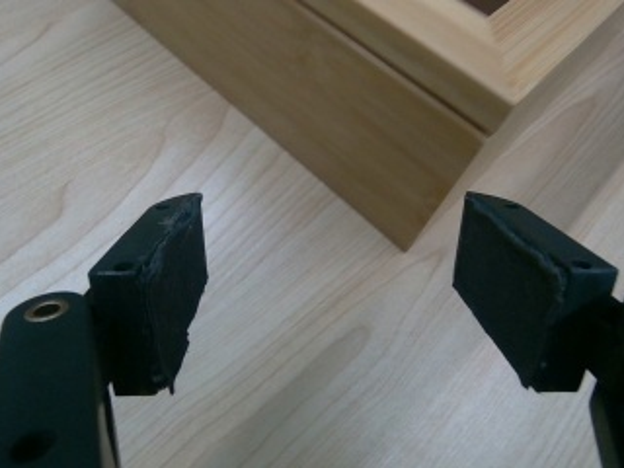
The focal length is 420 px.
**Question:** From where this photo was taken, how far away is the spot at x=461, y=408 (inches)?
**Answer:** Around 6.2 inches.

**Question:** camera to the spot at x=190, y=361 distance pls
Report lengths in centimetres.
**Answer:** 15.3 centimetres.

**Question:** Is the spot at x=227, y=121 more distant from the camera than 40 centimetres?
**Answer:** No

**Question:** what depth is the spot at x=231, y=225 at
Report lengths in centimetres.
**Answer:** The depth is 18.0 centimetres.

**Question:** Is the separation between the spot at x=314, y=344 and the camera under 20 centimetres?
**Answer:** Yes

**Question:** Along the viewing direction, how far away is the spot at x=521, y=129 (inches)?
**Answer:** About 8.7 inches.

